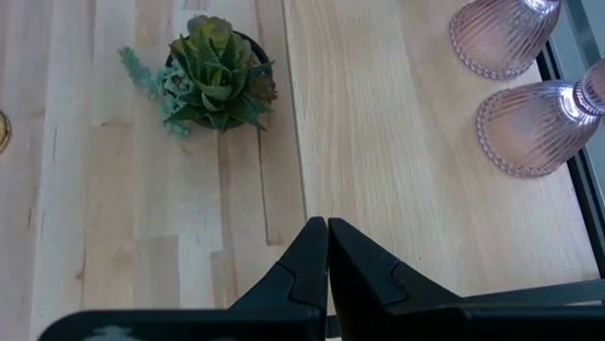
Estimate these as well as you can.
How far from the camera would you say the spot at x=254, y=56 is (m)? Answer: It's roughly 0.364 m from the lens.
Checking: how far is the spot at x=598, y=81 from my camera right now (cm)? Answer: 18.6 cm.
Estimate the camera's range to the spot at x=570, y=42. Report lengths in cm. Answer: 159.4 cm, roughly.
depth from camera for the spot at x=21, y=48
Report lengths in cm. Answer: Approximately 38.5 cm.
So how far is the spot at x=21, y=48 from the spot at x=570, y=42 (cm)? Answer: approx 198.9 cm
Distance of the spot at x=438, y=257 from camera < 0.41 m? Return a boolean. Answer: true
